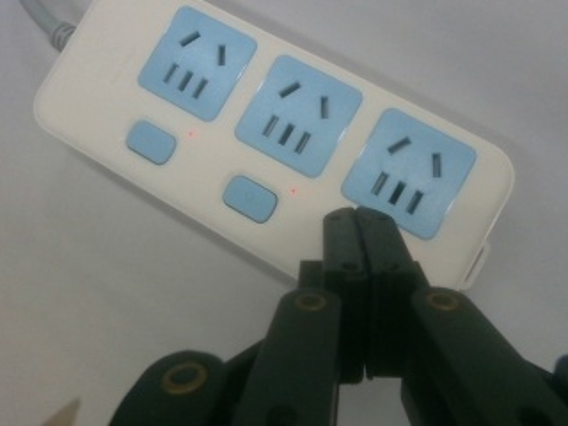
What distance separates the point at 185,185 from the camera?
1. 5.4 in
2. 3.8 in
1. 5.4 in
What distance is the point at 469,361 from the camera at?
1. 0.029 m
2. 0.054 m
2. 0.054 m
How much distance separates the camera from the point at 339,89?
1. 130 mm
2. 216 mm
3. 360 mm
1. 130 mm
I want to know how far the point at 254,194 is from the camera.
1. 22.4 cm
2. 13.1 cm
2. 13.1 cm
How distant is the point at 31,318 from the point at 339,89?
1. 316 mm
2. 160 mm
2. 160 mm
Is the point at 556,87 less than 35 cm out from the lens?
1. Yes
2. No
1. Yes
